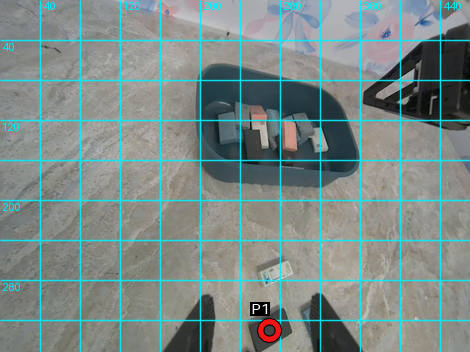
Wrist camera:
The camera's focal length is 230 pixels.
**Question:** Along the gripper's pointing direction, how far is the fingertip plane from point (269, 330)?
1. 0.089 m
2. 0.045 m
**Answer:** 1

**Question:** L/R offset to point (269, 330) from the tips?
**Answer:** Right: 0.006 m.

